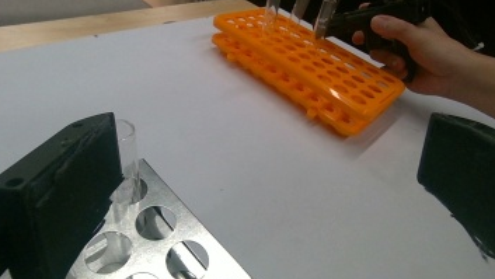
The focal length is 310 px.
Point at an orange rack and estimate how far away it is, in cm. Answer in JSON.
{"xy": [328, 80], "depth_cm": 35.1}
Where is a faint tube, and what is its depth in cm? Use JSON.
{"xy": [328, 3], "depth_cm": 35.2}
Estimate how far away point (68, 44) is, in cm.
37.8
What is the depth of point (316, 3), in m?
1.232
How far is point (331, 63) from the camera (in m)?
0.389
